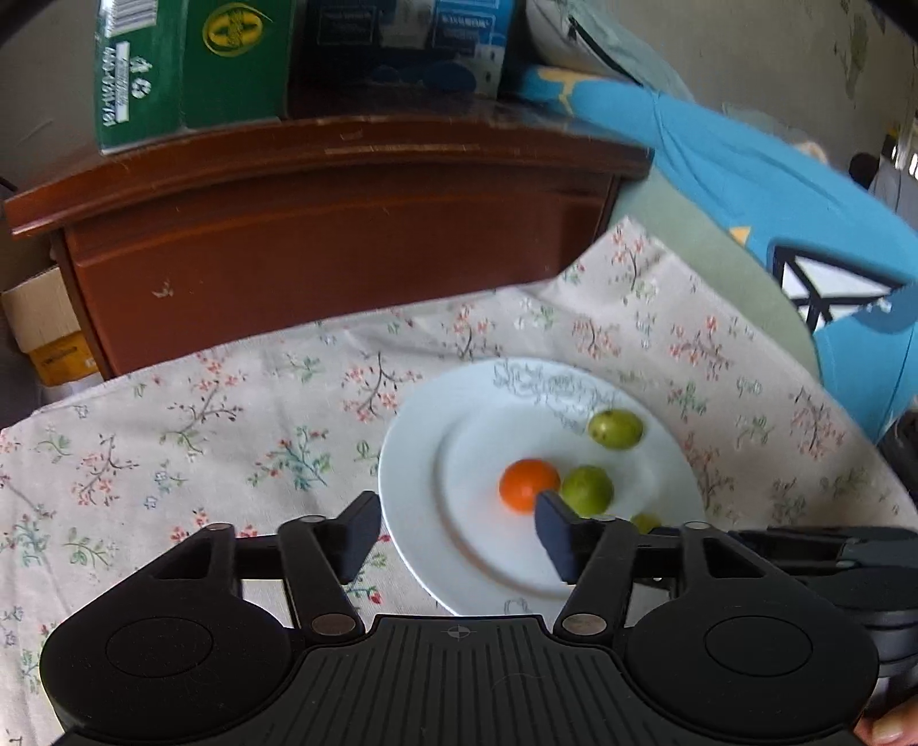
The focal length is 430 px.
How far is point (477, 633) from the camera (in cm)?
6.0
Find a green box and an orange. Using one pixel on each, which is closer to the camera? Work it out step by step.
Green box: pixel (208, 68), depth ≈ 14.1 cm
Orange: pixel (524, 477), depth ≈ 23.1 cm
Compare the depths: 14.1 < 23.1
Closer: green box
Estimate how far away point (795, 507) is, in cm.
25.5
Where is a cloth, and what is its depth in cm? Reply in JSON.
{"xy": [256, 434], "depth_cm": 24.6}
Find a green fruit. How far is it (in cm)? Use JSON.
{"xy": [588, 490], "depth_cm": 22.1}
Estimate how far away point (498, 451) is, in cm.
26.3
